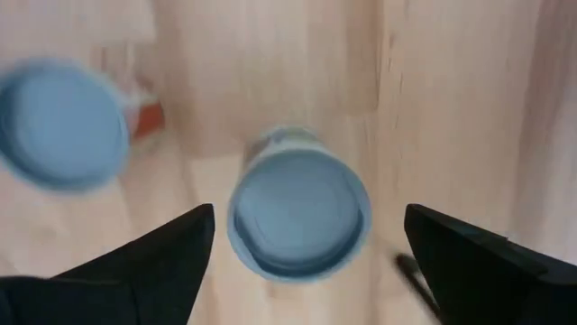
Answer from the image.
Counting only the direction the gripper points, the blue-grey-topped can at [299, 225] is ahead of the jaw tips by 2.2 cm.
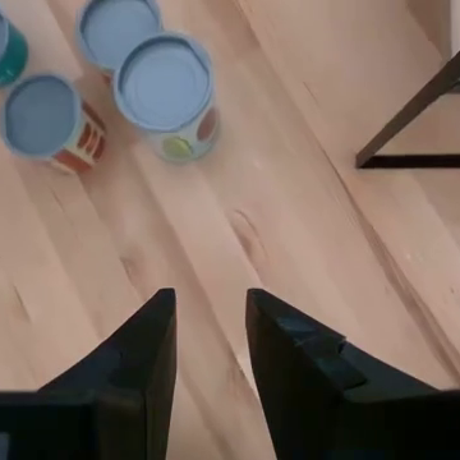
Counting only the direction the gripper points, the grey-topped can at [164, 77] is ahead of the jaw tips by 19.0 cm.
